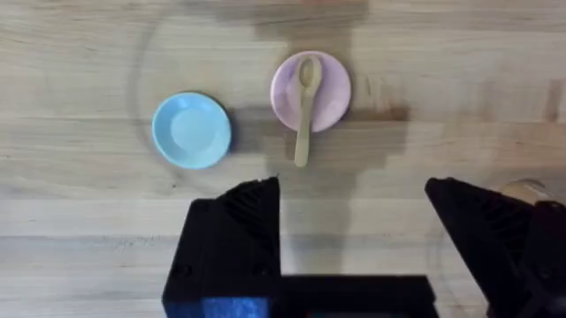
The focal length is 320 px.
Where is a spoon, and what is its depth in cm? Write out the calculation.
Position in the image: (307, 75)
Opposite edges: (307, 55), (307, 155)
Span in pixels = 155 - 55 = 100 px
Physical span: about 9.8 cm
Distance = focal length * physical span / span in pixels = 320 * 9.8 / 100 = 31.4 cm
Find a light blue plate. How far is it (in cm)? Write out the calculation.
Position in the image: (191, 132)
Opposite edges: (152, 131), (230, 131)
Span in pixels = 230 - 152 = 78 px
Physical span: about 7.7 cm
Distance = focal length * physical span / span in pixels = 320 * 7.7 / 78 = 31.6 cm
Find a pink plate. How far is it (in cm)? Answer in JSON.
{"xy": [334, 89], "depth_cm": 31.8}
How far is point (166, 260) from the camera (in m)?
0.39
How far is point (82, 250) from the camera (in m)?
0.38
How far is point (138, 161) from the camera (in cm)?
34.4
